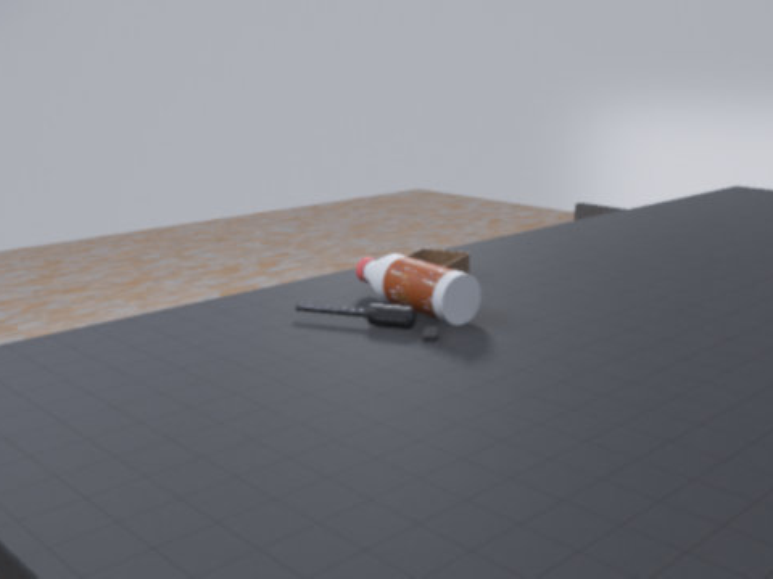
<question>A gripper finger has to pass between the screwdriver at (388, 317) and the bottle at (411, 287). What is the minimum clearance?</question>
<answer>1.7 cm</answer>
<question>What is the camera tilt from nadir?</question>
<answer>75°</answer>
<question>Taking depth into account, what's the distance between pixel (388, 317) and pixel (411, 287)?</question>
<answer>5.5 cm</answer>
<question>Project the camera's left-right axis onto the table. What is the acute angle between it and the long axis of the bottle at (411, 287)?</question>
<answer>53°</answer>
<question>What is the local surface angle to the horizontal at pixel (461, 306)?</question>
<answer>90°</answer>
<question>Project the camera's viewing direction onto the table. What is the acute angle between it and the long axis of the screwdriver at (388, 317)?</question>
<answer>70°</answer>
